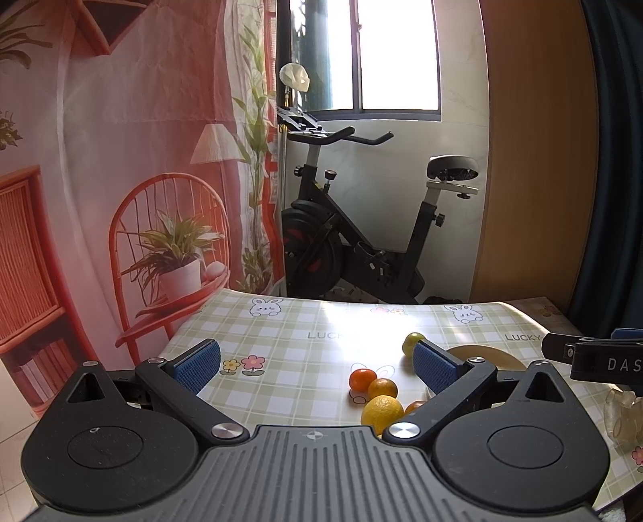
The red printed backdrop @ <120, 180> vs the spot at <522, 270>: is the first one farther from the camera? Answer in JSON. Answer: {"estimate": false}
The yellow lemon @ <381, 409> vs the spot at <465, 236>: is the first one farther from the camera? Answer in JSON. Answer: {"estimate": false}
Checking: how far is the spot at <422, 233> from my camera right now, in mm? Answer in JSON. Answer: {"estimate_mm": 1125}
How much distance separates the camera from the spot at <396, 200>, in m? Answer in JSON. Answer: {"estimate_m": 1.442}
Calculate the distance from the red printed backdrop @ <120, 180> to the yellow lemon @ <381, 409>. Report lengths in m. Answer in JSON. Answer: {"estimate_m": 0.666}
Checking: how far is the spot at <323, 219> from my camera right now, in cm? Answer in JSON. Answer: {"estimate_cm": 135.0}
